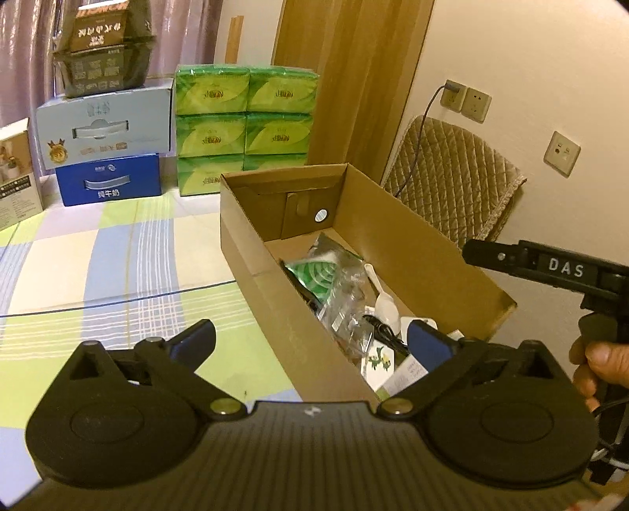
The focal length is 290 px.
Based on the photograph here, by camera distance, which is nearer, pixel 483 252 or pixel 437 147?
pixel 483 252

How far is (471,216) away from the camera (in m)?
0.697

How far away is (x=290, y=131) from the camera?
531mm

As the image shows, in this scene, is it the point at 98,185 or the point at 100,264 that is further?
the point at 98,185

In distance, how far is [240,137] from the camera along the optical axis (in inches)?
19.85

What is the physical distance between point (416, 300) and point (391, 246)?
88 millimetres

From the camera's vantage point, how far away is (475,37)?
1.923 feet

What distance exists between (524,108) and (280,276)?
763 mm

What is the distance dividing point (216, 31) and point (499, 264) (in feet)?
4.893

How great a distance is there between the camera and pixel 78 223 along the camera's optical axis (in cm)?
41.0

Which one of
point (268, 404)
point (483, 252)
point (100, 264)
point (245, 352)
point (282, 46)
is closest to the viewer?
point (268, 404)

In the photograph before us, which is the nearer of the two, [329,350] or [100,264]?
[329,350]

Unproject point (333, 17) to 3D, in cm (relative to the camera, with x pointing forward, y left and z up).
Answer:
(59.0, -5.6, 61.4)

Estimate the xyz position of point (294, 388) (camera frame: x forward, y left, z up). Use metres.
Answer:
(0.291, 0.019, -0.147)

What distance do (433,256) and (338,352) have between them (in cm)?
22.5

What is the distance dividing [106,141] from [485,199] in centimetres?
85.5

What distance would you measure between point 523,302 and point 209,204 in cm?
83.5

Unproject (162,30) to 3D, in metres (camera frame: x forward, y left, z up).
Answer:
(0.934, 0.694, 1.021)

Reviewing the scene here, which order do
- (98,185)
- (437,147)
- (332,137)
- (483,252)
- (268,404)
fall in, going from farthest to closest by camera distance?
(332,137) > (437,147) > (98,185) > (483,252) > (268,404)

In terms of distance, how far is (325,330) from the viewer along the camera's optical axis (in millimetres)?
198

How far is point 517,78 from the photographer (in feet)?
1.739

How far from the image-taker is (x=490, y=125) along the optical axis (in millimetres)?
651

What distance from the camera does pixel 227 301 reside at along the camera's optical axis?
369 mm
